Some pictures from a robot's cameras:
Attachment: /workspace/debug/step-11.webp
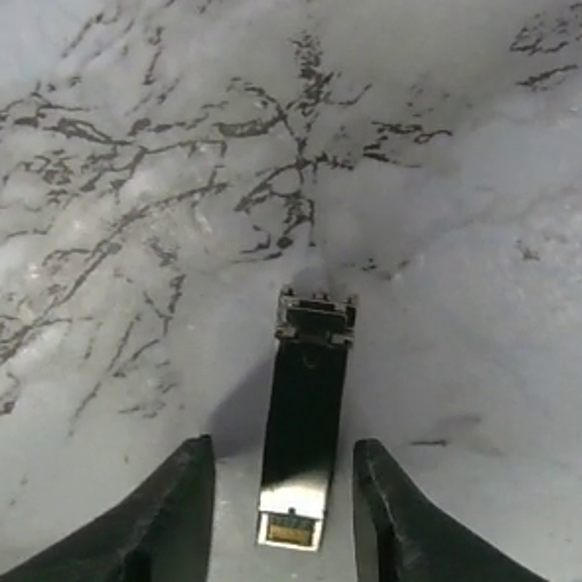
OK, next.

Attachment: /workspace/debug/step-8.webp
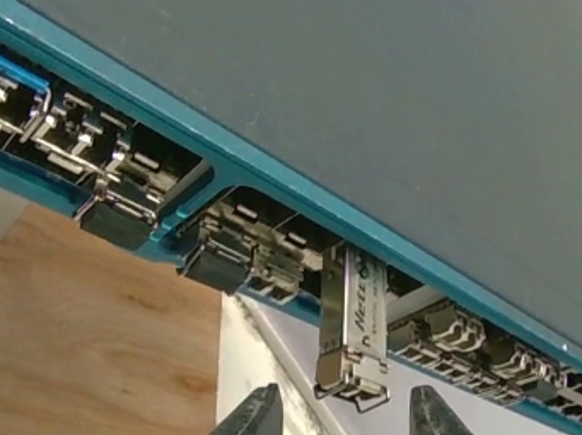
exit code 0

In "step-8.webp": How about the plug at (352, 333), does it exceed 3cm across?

no

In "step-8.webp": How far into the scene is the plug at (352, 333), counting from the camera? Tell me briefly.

Its depth is about 14.5cm.

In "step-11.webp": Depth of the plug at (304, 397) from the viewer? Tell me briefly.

Around 14.4cm.

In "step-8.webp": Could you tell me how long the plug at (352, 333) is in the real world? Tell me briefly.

About 3.5cm, I think.

